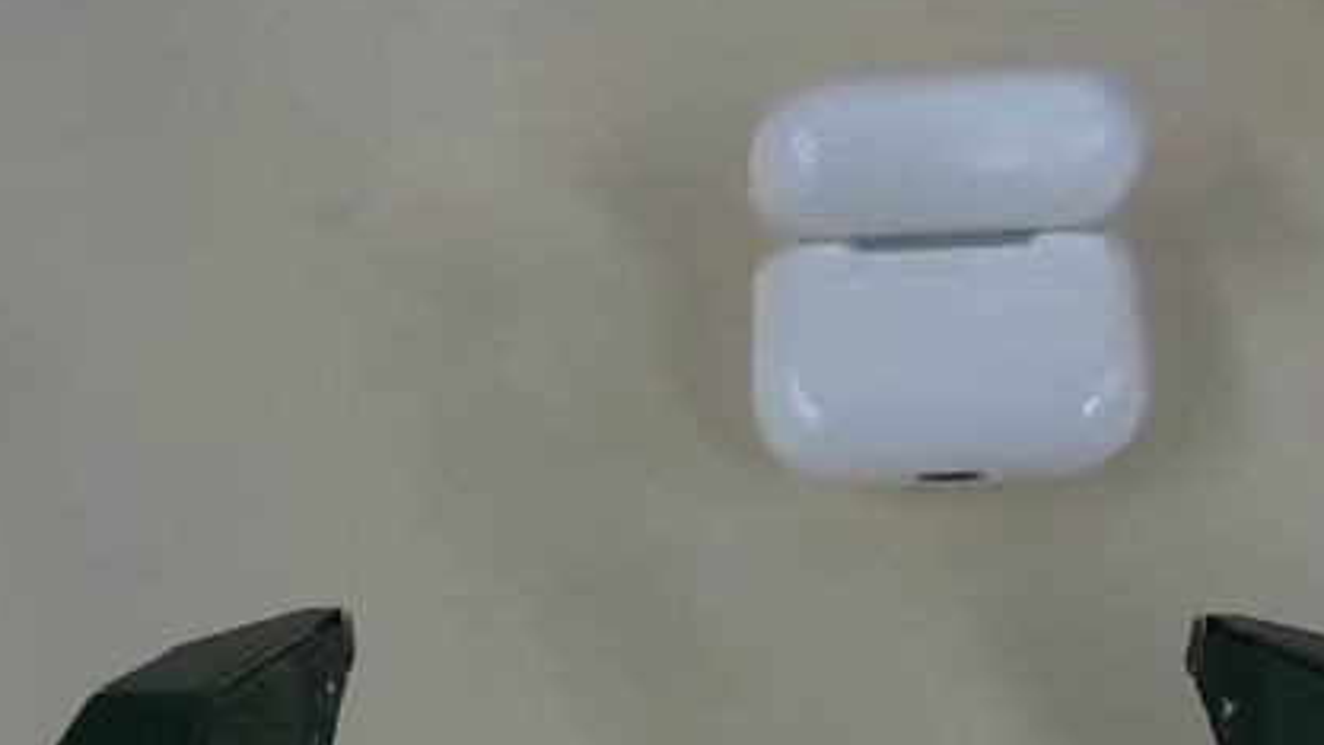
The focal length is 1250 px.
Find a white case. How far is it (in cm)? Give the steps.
Position in the image: (940, 367)
Endpoints: (754, 370), (1145, 354)
Span in pixels = sqrt((1145 - 754)^2 + (370 - 354)^2) = 391 px
Physical span: about 5.2 cm
Depth = focal length * physical span / span in pixels = 1250 * 5.2 / 391 = 16.6 cm
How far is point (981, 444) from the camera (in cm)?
16.4
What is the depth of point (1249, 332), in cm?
18.9
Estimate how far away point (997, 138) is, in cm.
16.7
